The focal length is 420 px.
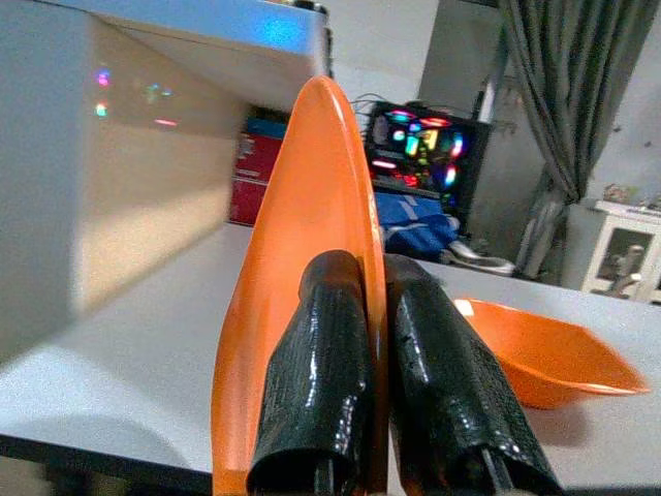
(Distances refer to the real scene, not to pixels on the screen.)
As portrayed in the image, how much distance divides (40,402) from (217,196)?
0.603m

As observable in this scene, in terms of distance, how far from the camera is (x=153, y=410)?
1.023 ft

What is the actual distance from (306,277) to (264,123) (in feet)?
3.141

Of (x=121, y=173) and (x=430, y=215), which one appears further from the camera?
(x=430, y=215)

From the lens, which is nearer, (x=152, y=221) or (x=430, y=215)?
(x=152, y=221)

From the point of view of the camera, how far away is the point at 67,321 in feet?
1.350

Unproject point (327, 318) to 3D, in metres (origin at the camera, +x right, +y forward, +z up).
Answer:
(0.000, 0.066, -0.012)

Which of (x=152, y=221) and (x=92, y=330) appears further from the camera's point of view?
(x=152, y=221)

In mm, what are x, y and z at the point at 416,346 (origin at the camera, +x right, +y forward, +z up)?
(13, 64, -16)

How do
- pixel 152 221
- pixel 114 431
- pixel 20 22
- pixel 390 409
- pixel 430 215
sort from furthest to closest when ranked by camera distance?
pixel 430 215 > pixel 152 221 > pixel 20 22 > pixel 114 431 > pixel 390 409

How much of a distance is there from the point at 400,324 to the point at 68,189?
40.4 cm

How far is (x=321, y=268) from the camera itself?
0.267 ft

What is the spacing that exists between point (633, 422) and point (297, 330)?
0.522 m

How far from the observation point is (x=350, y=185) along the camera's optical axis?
0.309ft

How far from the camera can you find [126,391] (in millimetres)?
327

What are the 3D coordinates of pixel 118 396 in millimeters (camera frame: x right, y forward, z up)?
(-163, 319, -119)

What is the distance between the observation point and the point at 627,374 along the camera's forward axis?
16.59 inches

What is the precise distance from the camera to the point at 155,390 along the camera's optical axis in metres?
0.336

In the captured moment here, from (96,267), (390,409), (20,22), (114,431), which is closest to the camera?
(390,409)

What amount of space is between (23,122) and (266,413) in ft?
1.386

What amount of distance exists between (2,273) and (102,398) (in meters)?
0.192

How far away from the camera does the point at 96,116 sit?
39.8cm

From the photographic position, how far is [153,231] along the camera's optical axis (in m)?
0.576
